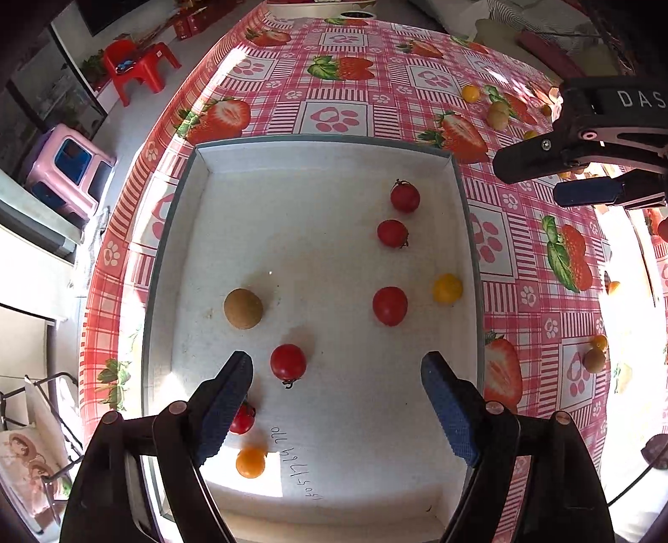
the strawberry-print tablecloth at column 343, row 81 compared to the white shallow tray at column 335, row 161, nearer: The white shallow tray.
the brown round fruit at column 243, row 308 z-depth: 148 mm.
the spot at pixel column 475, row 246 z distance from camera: 153 mm.
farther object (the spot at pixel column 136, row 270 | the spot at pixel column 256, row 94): The spot at pixel column 256, row 94.
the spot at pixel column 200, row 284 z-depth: 172 mm.
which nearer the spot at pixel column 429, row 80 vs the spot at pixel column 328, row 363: The spot at pixel column 328, row 363.
